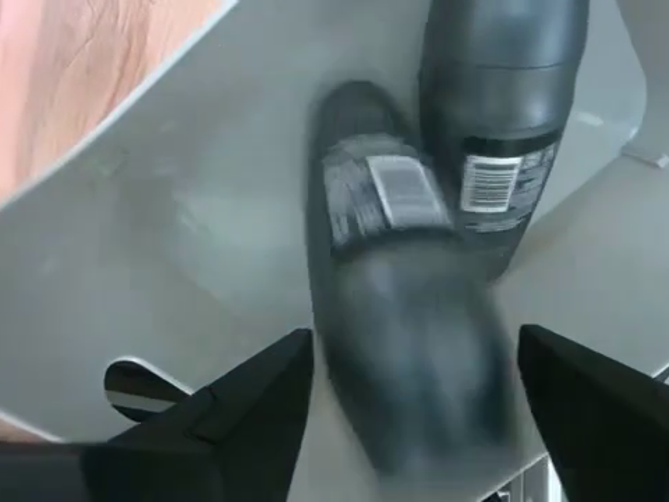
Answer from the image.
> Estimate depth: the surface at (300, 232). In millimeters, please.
about 174 mm
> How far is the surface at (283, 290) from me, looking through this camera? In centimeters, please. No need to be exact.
about 18 cm
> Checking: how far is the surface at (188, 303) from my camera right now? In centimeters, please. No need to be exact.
about 17 cm
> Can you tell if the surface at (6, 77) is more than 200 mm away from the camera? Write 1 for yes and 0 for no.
0
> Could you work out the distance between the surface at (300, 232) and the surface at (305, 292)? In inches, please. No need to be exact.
about 1 in
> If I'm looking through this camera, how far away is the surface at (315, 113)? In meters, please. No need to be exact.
about 0.16 m
